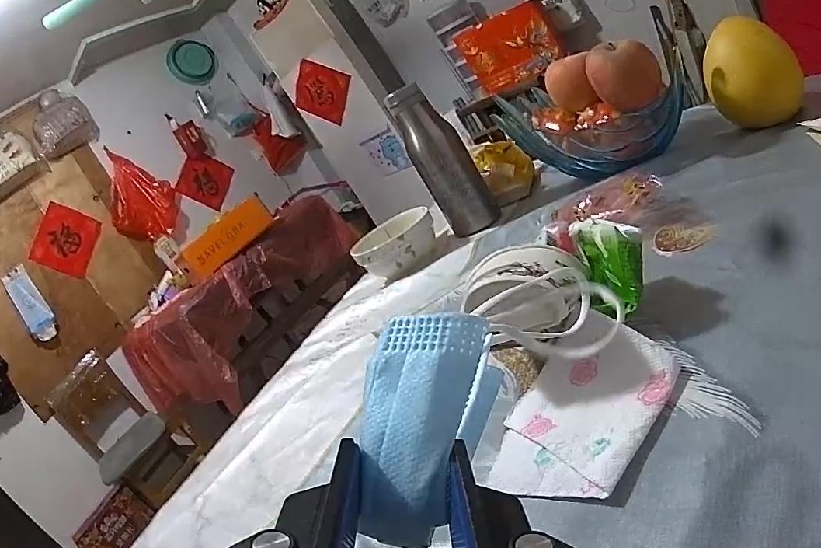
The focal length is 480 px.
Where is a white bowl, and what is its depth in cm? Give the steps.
Pixel: (393, 249)
Edge pixels: (364, 268), (432, 222)
Size in the image = sqrt((432 - 364)**2 + (268 - 222)**2) = 82 px
True size ~ 10.1 cm
Distance = focal length * true size / size in the image = 480 * 10.1 / 82 = 59.1 cm
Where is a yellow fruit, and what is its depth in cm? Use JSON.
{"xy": [756, 83], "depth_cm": 33.8}
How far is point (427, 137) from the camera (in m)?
0.556
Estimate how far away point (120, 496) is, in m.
1.856
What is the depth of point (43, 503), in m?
1.674
